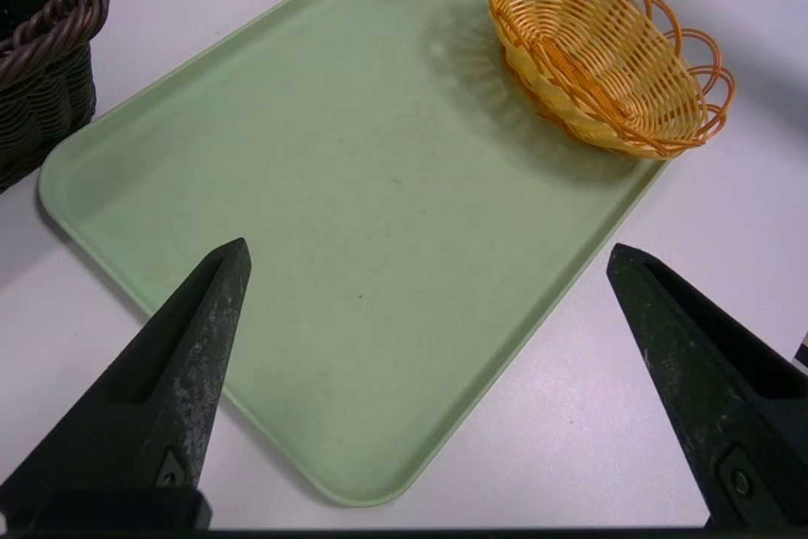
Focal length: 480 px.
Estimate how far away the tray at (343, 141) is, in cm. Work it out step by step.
Physical size ≈ 27.1 cm
Edges: (200, 54), (515, 352)
Size in pixels = √((515 − 200)² + (352 − 54)²) = 434 px
Distance = focal length × physical size ÷ size in pixels = 480 × 27.1 ÷ 434 = 30.0 cm
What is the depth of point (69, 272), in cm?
26.2
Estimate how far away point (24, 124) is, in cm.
23.3
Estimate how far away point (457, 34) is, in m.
0.355
